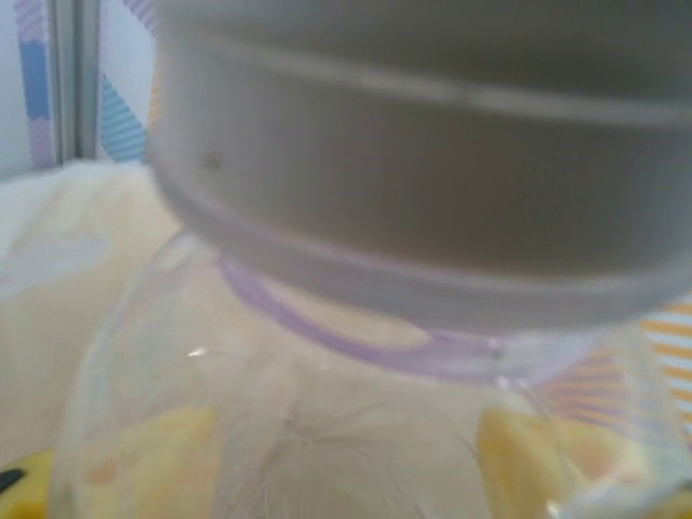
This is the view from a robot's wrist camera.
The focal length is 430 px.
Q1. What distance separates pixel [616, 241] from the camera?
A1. 168mm.

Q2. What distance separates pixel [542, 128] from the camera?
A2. 169mm.

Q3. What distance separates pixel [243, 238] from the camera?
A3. 184mm.

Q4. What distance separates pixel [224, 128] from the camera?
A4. 191mm.

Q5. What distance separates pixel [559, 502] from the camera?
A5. 60mm.

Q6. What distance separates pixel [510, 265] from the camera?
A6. 170mm.

